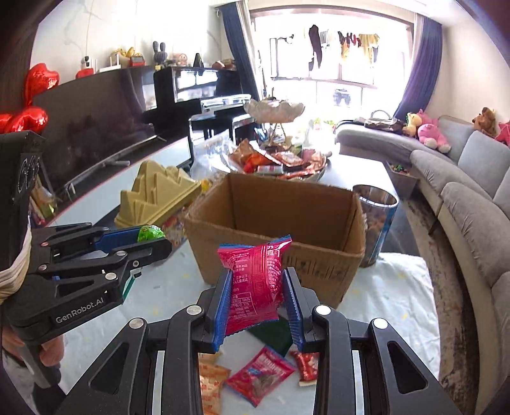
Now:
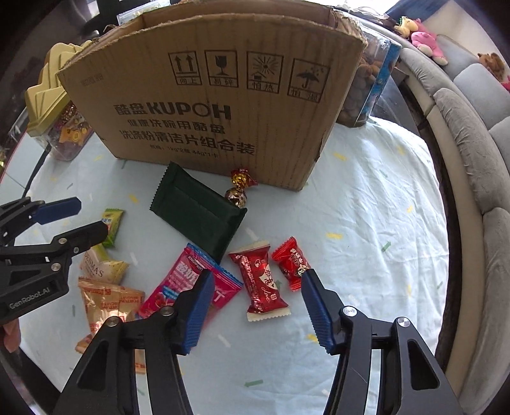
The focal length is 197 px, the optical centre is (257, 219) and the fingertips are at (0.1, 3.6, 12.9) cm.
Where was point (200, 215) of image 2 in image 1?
[275, 330]
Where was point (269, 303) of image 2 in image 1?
[312, 375]
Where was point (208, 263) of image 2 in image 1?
[277, 356]
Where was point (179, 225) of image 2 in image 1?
[258, 334]
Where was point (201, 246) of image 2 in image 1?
[273, 347]
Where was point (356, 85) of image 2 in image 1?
[370, 233]
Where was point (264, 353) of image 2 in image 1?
[307, 406]
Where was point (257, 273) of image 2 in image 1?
[307, 360]
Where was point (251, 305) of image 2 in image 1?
[301, 378]
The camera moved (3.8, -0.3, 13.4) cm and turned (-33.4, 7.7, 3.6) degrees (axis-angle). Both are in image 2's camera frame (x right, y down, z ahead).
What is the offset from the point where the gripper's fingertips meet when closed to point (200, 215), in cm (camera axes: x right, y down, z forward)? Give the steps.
Match in image 1: (275, 330)
Lens distortion: too large to triangulate
Depth by eye ≈ 15.4 cm
Right of the camera ≈ -4.6 cm
Down from the camera ≈ -0.4 cm
From the fingertips = (right, down, depth) - fingertips = (-4.6, -0.4, 15.4) - (0.1, 3.6, 12.9) = (-4.7, -4.0, 2.5) cm
Between the fingers? no
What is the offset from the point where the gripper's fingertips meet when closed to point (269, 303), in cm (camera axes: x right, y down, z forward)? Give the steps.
Match in image 1: (312, 375)
Lens distortion: too large to triangulate
Depth by eye ≈ 13.6 cm
Right of the camera ≈ 0.9 cm
Down from the camera ≈ 6.1 cm
From the fingertips = (right, down, depth) - fingertips = (0.9, 6.1, 13.6) - (0.1, 3.6, 12.9) = (0.8, 2.5, 0.7) cm
Between the fingers? no
